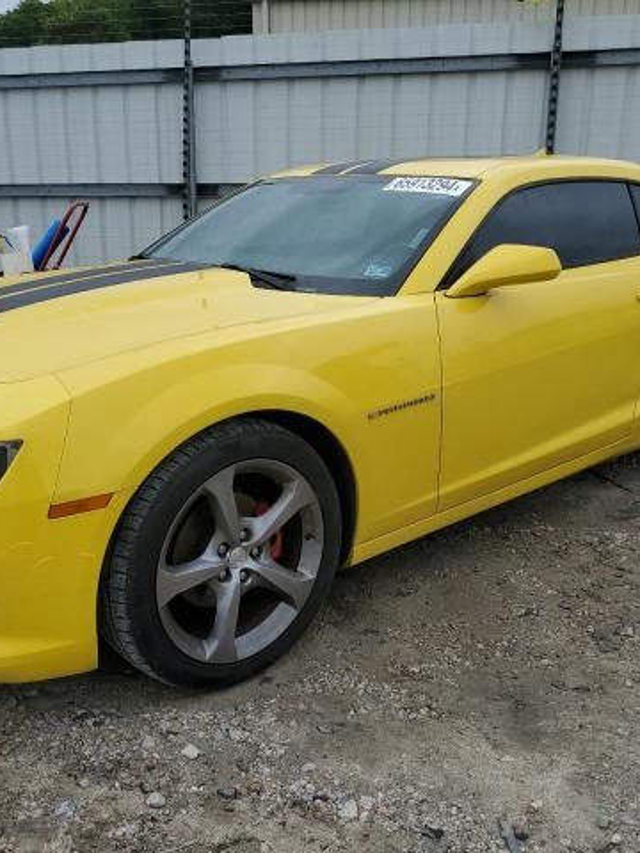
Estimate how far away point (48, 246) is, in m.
5.754
